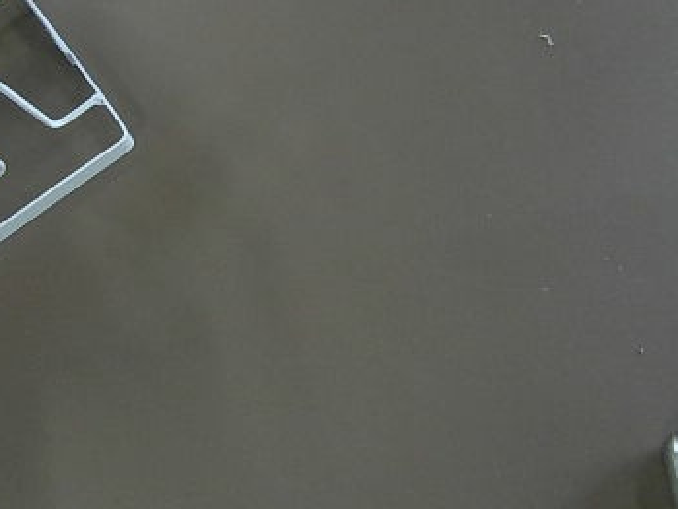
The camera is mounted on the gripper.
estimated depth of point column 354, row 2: 45.1 cm
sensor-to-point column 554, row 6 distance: 45.0 cm
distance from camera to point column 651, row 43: 44.5 cm
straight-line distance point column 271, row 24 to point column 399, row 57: 6.7 cm
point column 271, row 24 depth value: 44.8 cm
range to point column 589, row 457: 40.7 cm
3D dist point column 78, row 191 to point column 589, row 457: 26.4 cm
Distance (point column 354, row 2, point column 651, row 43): 14.7 cm
